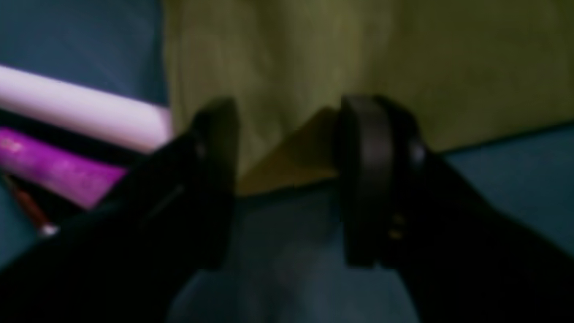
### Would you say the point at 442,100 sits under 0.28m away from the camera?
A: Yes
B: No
A: Yes

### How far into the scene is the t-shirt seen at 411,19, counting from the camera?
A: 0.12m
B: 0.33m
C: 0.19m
A: 0.12m

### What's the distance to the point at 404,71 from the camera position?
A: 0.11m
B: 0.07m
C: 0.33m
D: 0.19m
A: 0.11m

